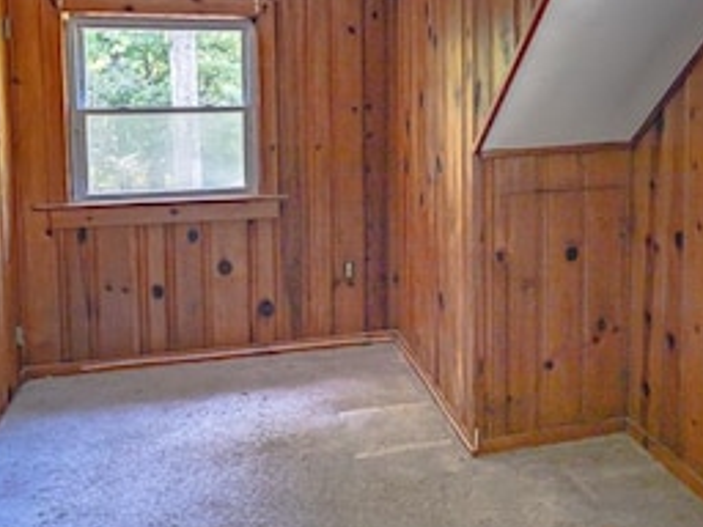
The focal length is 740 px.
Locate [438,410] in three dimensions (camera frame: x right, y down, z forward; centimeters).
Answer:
(42, 65, 354)

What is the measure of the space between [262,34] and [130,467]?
87.2 inches

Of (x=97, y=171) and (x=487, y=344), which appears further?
(x=97, y=171)

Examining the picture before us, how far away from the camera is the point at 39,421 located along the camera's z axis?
12.2 ft

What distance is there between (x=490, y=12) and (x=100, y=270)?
2.56 meters

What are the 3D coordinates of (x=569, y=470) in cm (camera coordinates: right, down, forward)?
(86, 78, 295)

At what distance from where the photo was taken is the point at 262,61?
13.3ft

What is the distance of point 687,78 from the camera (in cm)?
252

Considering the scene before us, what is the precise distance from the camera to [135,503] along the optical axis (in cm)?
296

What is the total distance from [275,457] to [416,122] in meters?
1.71

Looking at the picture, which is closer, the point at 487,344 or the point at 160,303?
the point at 487,344

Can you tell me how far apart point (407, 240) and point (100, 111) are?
1759 mm

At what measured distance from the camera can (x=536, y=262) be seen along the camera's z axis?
3.00 meters

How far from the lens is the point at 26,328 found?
419 cm

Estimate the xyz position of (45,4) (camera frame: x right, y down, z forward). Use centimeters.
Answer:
(-152, -133, 382)

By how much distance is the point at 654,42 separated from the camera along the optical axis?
240cm

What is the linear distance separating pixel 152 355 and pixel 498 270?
7.05ft

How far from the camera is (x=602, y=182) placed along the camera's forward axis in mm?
2969

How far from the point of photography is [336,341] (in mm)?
4458

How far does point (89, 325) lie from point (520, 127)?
261cm

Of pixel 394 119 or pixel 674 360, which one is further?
pixel 394 119
